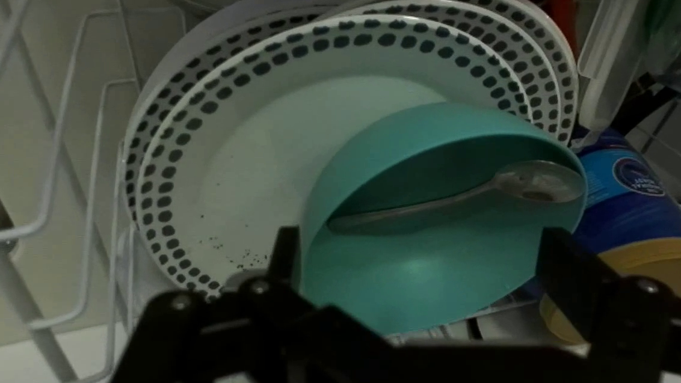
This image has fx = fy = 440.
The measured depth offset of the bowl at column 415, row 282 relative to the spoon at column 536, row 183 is 2 inches.
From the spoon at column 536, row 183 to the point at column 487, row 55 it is 3 inches.
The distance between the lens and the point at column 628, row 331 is 4 inches.
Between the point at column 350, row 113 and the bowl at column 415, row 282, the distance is 5 inches.
